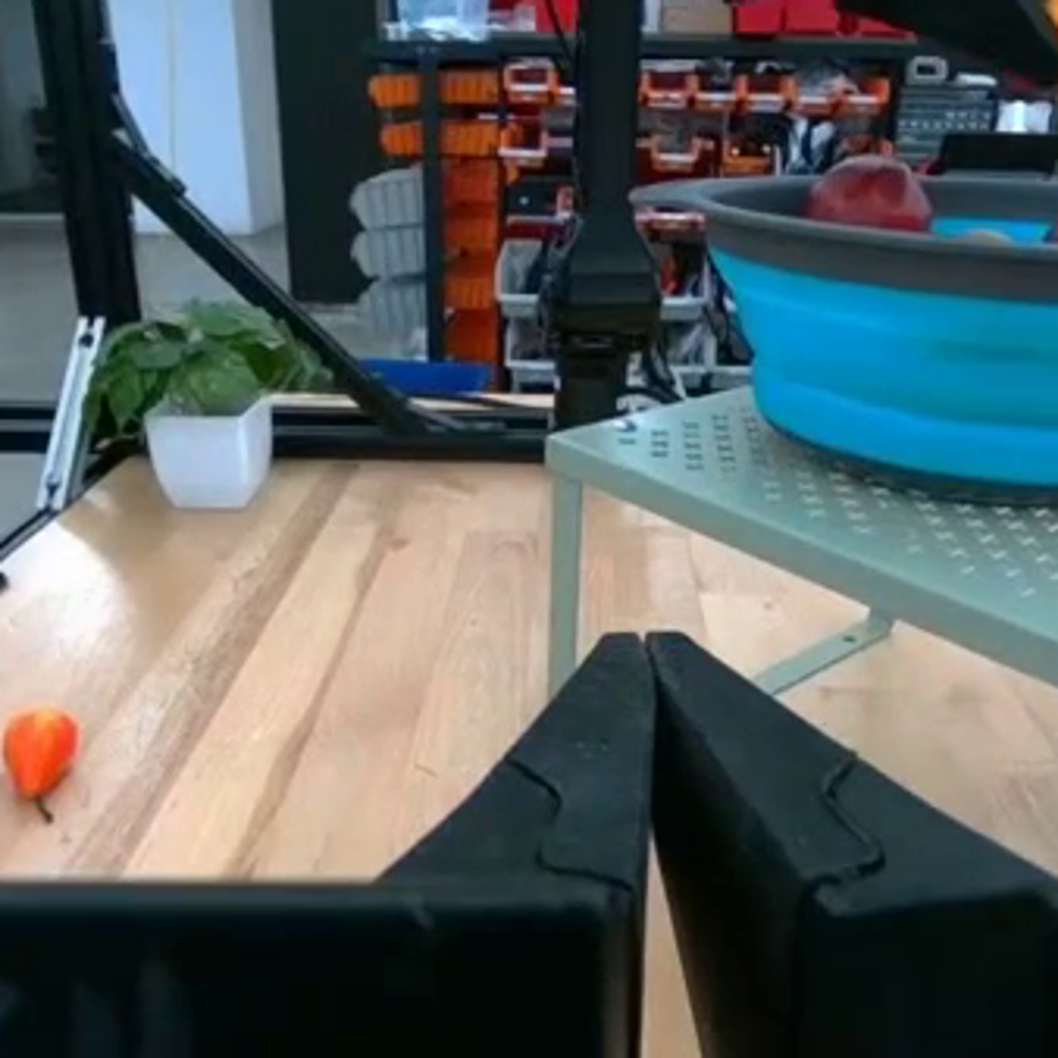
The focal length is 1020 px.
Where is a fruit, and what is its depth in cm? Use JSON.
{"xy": [865, 192], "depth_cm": 37.5}
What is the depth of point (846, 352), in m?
0.29
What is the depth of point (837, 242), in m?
0.26
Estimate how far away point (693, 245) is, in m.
2.41
